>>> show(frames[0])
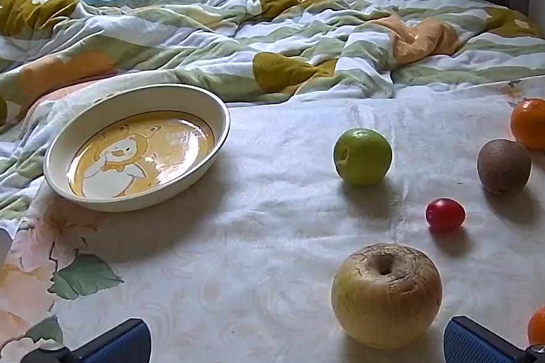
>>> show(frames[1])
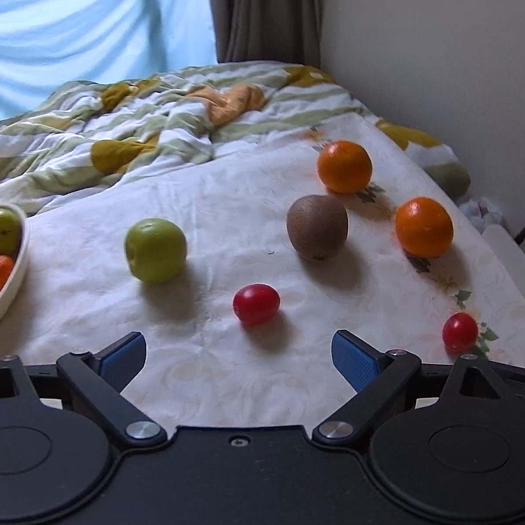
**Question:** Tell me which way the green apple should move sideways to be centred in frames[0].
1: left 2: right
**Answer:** 1

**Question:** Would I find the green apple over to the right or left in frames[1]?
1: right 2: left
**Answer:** 2

